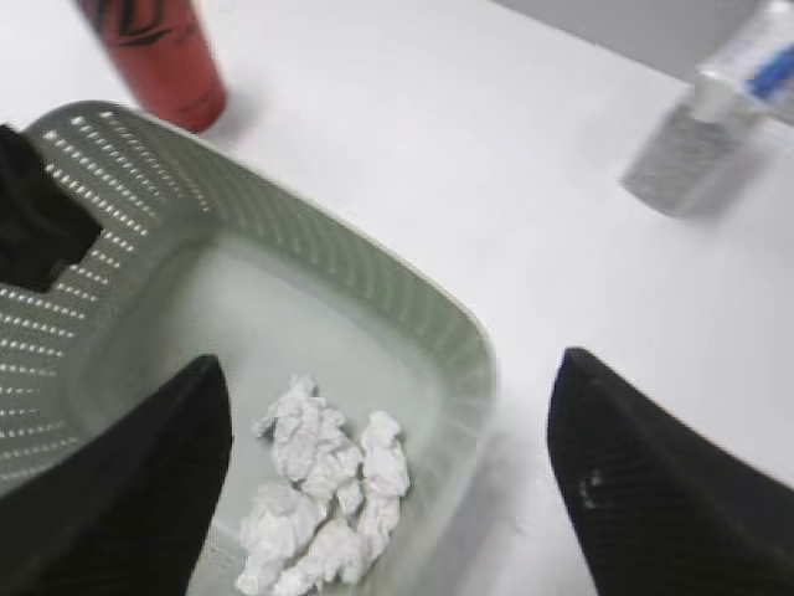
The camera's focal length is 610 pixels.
How much should the hand move in the plane normal to the approach direction to point right at the white-and-blue carton at (720, 112)?
Options: 149 millimeters right and 26 millimeters up | 149 millimeters left and 26 millimeters up | 149 millimeters right and 26 millimeters down | 149 millimeters left and 26 millimeters down
149 millimeters right and 26 millimeters up
What forward distance along the approach axis separates the fingertips from the white-and-blue carton at (720, 112)?
Options: 176 millimeters | 348 millimeters | 689 millimeters | 1365 millimeters
176 millimeters
Depth estimate for the wads at (325, 491), please.
Options: 300 millimeters | 586 millimeters
300 millimeters
camera image wise should i go up or down to be aiming at the wads at (325, 491)
Options: up | down
down
